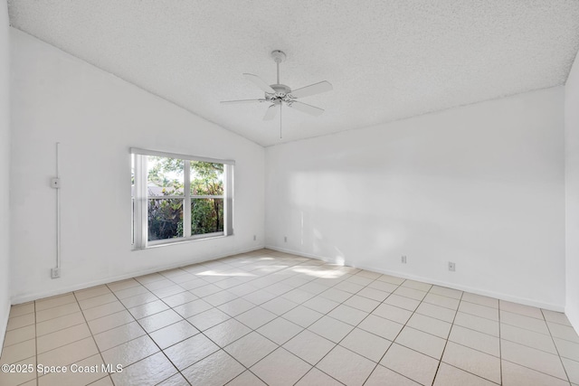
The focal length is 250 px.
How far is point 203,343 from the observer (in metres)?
2.21

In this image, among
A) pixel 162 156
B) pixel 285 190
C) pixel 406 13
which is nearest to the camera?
pixel 406 13

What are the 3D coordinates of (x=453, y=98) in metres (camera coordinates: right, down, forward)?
(2.11, -1.22, 3.22)

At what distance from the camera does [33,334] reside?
2320 millimetres

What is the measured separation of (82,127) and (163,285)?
243 centimetres

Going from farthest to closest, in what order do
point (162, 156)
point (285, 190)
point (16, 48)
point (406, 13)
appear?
point (285, 190), point (162, 156), point (16, 48), point (406, 13)

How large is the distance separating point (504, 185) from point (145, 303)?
15.1 feet

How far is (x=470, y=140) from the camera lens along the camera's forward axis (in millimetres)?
3320

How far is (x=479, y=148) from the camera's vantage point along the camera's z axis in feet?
10.7

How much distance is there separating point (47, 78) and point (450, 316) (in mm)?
5547

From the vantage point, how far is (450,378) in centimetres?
182

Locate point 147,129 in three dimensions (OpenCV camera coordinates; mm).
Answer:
(-2291, -1018, 4027)

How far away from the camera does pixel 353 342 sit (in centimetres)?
224

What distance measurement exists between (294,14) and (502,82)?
2.47 m

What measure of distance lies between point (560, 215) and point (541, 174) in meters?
0.50

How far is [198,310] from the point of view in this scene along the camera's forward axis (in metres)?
2.82

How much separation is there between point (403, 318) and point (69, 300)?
154 inches

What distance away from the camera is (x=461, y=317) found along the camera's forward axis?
268cm

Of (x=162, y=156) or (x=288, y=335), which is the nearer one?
(x=288, y=335)

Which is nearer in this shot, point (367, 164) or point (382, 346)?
point (382, 346)

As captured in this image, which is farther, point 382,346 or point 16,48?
point 16,48

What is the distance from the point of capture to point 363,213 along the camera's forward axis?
14.2 ft

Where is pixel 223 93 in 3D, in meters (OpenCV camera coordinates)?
(-1.00, -1.49, 3.75)
